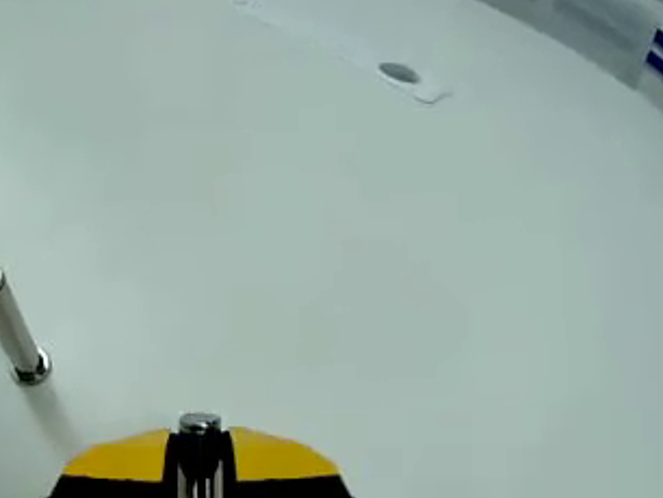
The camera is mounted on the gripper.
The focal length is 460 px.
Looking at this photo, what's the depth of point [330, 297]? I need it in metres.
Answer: about 0.206 m
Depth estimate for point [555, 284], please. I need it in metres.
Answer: about 0.252 m
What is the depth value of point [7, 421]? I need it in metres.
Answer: about 0.125 m
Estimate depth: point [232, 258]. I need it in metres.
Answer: about 0.206 m
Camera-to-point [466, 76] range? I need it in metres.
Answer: about 0.448 m
